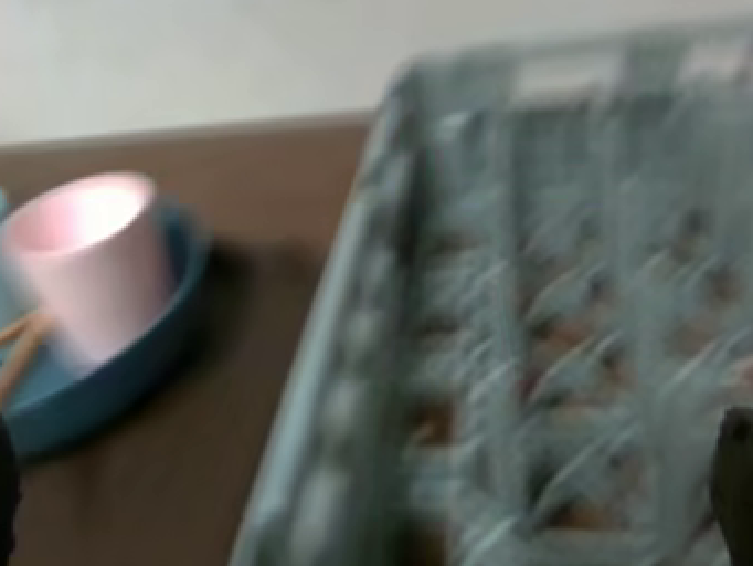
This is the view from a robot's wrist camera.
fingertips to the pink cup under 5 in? no
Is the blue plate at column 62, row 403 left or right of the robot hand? left
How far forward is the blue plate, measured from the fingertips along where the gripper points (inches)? 7.0 in
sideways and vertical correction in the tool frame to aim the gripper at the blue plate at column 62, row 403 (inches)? left by 5.0 in / down by 5.4 in
